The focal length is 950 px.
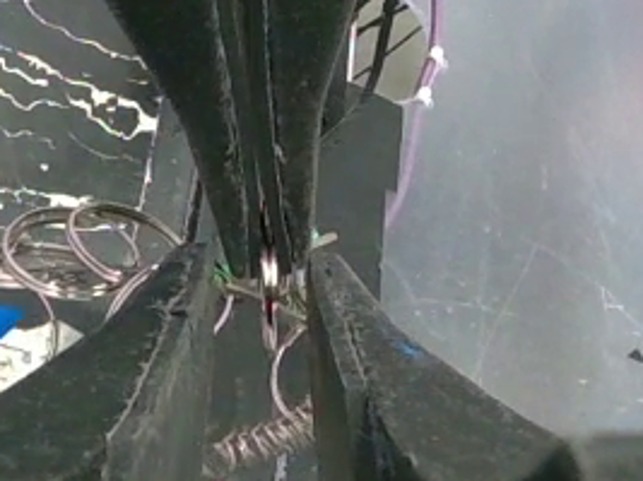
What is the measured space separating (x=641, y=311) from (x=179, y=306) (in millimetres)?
615

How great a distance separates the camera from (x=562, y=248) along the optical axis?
65.7cm

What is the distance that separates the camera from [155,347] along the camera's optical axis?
101 mm

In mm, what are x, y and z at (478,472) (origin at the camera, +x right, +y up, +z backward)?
(11, -16, -68)

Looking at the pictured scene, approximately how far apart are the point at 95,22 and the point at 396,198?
21.1 centimetres

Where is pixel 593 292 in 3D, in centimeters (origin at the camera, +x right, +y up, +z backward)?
(18.5, -3.4, -66.0)

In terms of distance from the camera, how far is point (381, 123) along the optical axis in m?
0.601

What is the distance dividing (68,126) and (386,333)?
1.322 ft

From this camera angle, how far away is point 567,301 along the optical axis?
25.26 inches

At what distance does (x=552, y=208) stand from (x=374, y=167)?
0.153m

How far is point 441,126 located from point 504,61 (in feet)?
0.319

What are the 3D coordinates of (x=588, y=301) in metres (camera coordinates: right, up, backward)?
(0.180, -0.040, -0.654)

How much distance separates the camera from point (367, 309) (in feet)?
0.378

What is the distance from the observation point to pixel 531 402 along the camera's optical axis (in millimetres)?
594

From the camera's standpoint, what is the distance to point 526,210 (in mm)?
650

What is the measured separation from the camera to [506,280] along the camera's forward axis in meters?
0.617

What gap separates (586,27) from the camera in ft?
2.503
